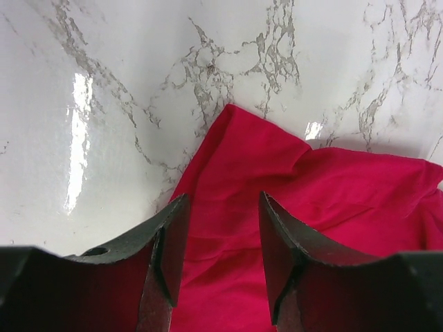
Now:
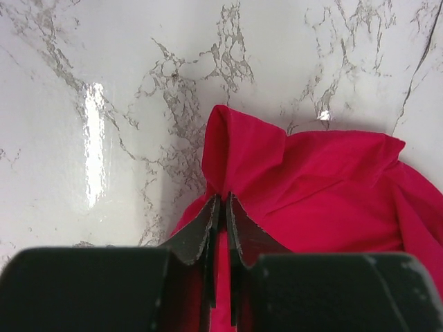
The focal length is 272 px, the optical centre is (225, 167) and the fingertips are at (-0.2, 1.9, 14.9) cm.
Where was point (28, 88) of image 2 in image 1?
[27, 65]
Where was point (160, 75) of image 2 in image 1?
[194, 65]
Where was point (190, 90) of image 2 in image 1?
[225, 86]
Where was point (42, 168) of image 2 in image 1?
[35, 166]
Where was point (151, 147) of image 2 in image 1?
[173, 151]
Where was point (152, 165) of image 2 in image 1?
[171, 172]
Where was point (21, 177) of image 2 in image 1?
[5, 176]
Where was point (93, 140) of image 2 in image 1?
[103, 136]
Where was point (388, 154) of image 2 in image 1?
[428, 183]
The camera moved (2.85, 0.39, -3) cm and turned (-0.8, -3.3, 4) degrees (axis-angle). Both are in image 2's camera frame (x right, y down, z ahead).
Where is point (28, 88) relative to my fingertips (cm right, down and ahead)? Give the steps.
Same point in image 1: (27, 65)
Lens distortion: small
With the camera's turn undone = (27, 65) rotated by (0.8, 3.3, -4) degrees = (43, 78)
Shift in x = 43 − 28 = 15 px
Pixels from centre = 43 − 225 = -182 px
Depth = (focal length × move right − pixels from centre × move ahead) ÷ shift = (272 × 2.85 − (-182) × (-3)) ÷ 15 = (775.2 − 546) ÷ 15 = 229.2 ÷ 15 = 15.3 cm
Right of the camera = (x − centre x) × depth ÷ focal length = (28 − 225) × 15.3 ÷ 272 = -11.1 cm
Down from the camera = (y − centre y) × depth ÷ focal length = (88 − 167) × 15.3 ÷ 272 = -4.4 cm
Offset = (right, down, depth) − fingertips = (-11.1, -4.4, 15.3) − (-0.2, 1.9, 14.9) = (-10.9, -6.3, 0.4) cm
Between the fingers? no
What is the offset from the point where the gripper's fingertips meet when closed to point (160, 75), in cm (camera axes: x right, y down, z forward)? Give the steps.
Same point in image 1: (194, 65)
Lens distortion: small
With the camera's turn undone = (194, 65) rotated by (0.8, 3.3, -4) degrees = (202, 63)
Shift in x = 202 − 160 = 42 px
Pixels from centre = 202 − 225 = -23 px
Depth = (focal length × move right − pixels from centre × move ahead) ÷ shift = (272 × 2.85 − (-23) × (-3)) ÷ 42 = (775.2 − 69) ÷ 42 = 706.2 ÷ 42 = 16.8 cm
Right of the camera = (x − centre x) × depth ÷ focal length = (160 − 225) × 16.8 ÷ 272 = -4.0 cm
Down from the camera = (y − centre y) × depth ÷ focal length = (75 − 167) × 16.8 ÷ 272 = -5.7 cm
Offset = (right, down, depth) − fingertips = (-4.0, -5.7, 16.8) − (-0.2, 1.9, 14.9) = (-3.8, -7.6, 1.9) cm
Between the fingers? no
